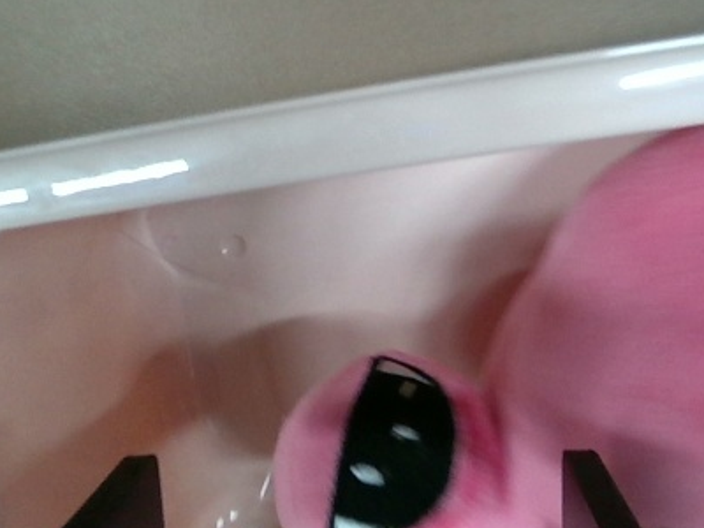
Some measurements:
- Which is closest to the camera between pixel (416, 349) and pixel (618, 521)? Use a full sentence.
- Comparing pixel (416, 349) and pixel (618, 521), the smaller distance from the camera belongs to pixel (618, 521).
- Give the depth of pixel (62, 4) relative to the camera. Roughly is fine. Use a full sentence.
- Pixel (62, 4) is at a depth of 24 cm.
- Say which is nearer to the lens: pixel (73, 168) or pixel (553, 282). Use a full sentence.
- For pixel (73, 168) versus pixel (553, 282), closer to the camera is pixel (73, 168).
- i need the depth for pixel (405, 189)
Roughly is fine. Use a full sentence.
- The z-distance from the camera to pixel (405, 189) is 25 cm.
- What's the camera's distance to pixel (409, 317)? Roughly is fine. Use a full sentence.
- In this image, the depth of pixel (409, 317) is roughly 27 cm.
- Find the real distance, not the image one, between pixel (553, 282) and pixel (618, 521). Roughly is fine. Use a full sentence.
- The 3D distance between pixel (553, 282) and pixel (618, 521) comes to 8 cm.
